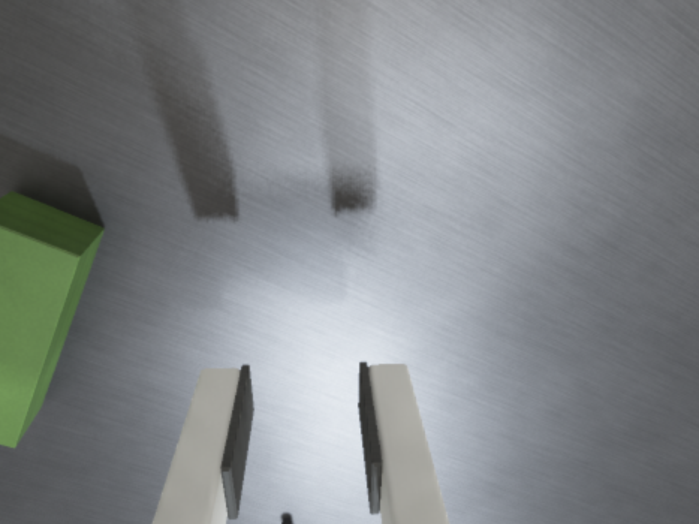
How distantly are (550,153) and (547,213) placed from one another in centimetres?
1.6

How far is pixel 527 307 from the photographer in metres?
0.141

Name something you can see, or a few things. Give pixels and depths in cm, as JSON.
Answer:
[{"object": "block", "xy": [11, 316], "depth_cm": 10.8}]

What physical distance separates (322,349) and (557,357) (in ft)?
0.239

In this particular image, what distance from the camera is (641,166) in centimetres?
12.3

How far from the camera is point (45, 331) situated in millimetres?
111

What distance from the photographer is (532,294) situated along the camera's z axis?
0.139 metres

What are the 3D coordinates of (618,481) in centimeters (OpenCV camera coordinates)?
(9.9, 8.1, 18.3)

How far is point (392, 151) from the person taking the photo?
0.115 m

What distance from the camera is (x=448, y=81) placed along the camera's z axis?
10.9 centimetres

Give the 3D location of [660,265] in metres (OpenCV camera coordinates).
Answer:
(0.088, 0.001, 0.139)

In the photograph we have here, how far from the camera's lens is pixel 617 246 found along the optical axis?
5.28 inches

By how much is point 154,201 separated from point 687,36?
129 millimetres

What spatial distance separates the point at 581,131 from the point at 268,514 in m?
0.160

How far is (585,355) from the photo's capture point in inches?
5.98
